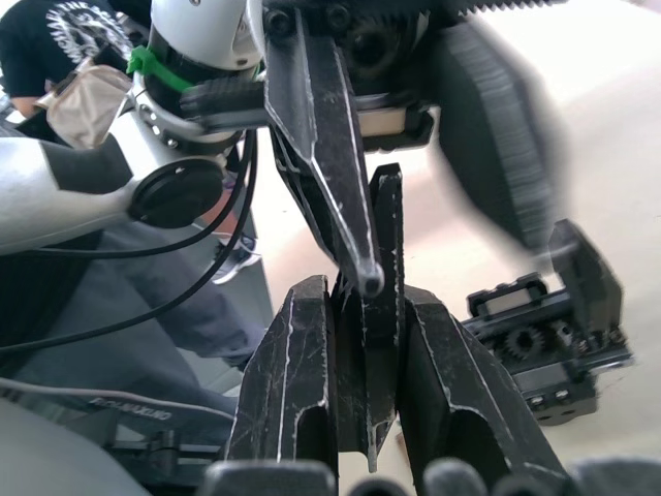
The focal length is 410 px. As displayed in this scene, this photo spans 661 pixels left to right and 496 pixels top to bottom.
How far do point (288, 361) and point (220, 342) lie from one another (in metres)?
1.026

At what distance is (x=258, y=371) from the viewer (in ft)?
0.209

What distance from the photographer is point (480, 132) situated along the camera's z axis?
0.254 feet

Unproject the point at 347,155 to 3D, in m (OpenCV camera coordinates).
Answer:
(0.002, -0.016, 0.071)

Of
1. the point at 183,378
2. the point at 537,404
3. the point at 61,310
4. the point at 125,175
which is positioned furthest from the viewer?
the point at 183,378

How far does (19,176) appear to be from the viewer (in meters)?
0.227

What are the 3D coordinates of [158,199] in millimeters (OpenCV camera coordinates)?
(-112, -30, 256)

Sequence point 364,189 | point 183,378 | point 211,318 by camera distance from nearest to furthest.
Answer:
1. point 364,189
2. point 183,378
3. point 211,318

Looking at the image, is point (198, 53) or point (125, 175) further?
point (125, 175)

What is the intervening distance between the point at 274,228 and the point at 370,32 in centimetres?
33.1

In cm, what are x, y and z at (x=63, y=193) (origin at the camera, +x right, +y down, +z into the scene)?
(-16.0, -3.2, 23.7)

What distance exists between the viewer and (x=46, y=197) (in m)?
0.232

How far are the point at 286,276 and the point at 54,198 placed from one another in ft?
0.621

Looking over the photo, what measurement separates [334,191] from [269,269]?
326 millimetres

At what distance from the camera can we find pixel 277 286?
0.367 meters

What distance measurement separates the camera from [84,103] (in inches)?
43.57

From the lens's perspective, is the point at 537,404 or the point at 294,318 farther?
the point at 537,404

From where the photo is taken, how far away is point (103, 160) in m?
0.244

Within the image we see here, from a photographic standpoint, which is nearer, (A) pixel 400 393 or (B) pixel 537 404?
(A) pixel 400 393

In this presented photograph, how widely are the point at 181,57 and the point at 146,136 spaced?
0.066 metres

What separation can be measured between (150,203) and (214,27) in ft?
0.399

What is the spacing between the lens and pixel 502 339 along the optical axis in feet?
0.630

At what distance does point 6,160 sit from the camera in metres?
0.229
